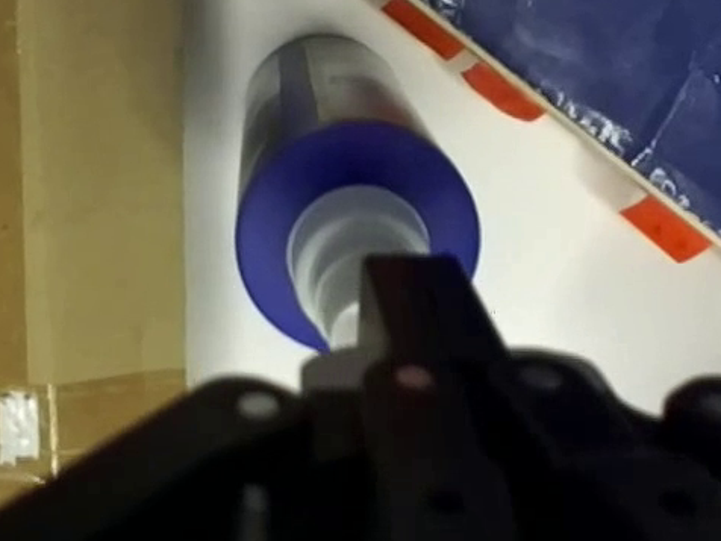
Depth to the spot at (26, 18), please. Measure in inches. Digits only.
11.0
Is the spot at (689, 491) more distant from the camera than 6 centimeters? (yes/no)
yes
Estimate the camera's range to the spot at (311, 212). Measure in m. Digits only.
0.220
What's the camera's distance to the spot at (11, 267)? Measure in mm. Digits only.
302
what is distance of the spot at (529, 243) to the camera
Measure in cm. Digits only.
37.4
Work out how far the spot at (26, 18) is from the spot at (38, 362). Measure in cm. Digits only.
9.8
